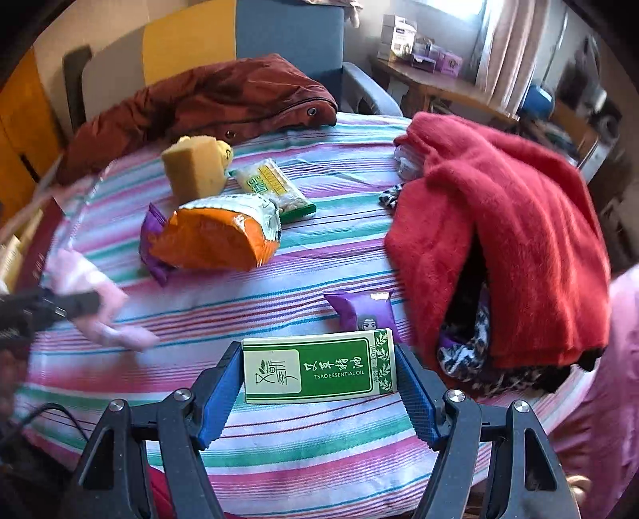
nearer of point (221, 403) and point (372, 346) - Point (221, 403).
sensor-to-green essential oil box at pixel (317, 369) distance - 10.4 centimetres.
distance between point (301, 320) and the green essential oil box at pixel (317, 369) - 9.2 centimetres.
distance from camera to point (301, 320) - 19.5 centimetres.
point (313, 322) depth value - 19.4 centimetres.
